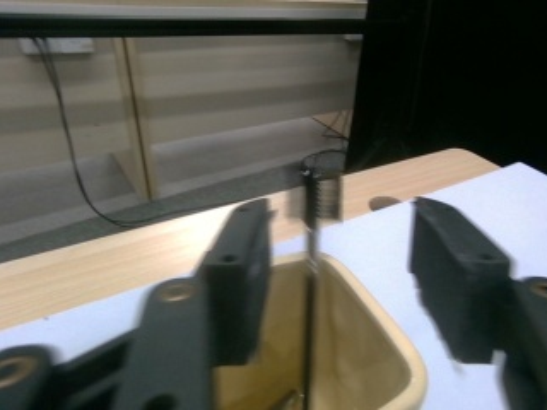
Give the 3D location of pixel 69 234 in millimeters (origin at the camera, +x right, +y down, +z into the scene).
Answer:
(-709, 105, 1350)

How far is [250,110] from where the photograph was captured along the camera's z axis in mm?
1534

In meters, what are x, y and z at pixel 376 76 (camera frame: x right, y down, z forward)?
(0.363, -0.452, 1.265)

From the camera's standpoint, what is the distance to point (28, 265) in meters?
0.338

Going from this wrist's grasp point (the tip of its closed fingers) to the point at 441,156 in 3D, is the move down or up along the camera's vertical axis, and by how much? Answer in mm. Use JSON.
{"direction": "up", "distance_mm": 84}

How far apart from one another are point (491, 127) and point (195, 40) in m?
1.002

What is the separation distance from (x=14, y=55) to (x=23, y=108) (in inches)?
5.61

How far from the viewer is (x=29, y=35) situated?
73.1cm

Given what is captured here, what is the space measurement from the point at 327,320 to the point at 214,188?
150.2 centimetres

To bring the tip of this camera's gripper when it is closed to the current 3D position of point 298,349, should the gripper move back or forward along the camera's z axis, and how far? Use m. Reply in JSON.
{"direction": "forward", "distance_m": 0.093}

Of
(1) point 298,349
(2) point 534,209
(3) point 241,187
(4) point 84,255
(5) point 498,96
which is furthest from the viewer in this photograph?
(3) point 241,187

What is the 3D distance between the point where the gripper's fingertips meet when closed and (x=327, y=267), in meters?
0.065

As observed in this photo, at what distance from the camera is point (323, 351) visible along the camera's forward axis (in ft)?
0.643

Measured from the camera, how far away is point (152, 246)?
36.0 centimetres

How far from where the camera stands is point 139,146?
1.354m

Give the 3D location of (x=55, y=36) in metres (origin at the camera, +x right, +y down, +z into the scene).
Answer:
(-0.422, -0.328, 0.753)

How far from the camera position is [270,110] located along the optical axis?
5.206 ft

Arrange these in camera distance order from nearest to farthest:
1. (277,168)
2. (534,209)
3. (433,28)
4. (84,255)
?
(84,255)
(534,209)
(433,28)
(277,168)

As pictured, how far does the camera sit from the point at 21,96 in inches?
42.74

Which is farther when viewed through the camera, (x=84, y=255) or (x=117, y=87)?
(x=117, y=87)

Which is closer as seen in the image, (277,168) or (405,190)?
(405,190)

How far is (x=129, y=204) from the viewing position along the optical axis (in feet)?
4.960

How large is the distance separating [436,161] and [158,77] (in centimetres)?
102.6

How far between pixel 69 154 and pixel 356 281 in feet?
4.217

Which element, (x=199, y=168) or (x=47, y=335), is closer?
(x=47, y=335)

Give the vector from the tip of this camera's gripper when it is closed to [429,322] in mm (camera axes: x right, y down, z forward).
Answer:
(102, 85, 168)

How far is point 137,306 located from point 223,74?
1.243 meters
